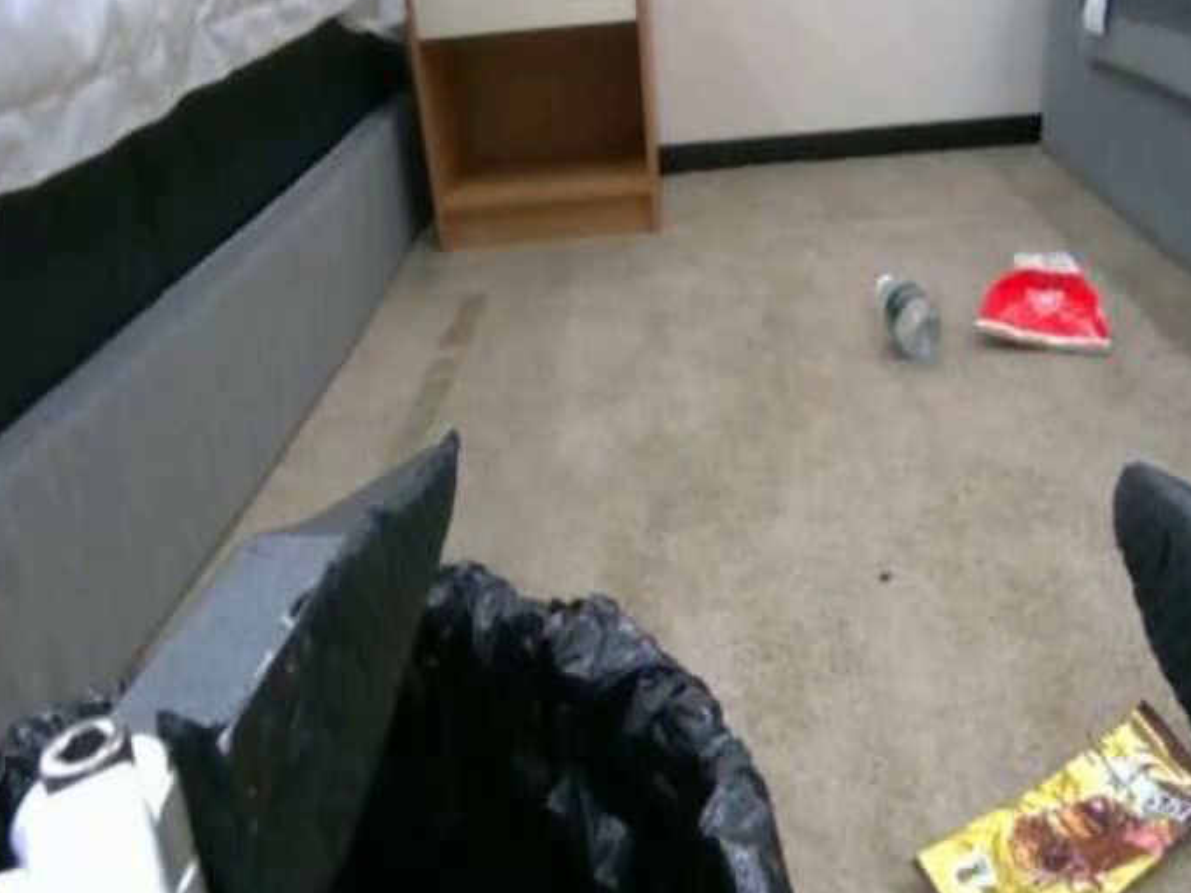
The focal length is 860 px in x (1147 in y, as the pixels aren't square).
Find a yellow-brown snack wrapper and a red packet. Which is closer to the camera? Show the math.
Yellow-brown snack wrapper: at (1050, 860), depth ≈ 54.2 cm
Red packet: at (1044, 303), depth ≈ 110.7 cm
Compare the depths: 54.2 < 110.7
Answer: yellow-brown snack wrapper
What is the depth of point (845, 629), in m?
0.73
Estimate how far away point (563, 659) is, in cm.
27.7
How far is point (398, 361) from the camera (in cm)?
119.4
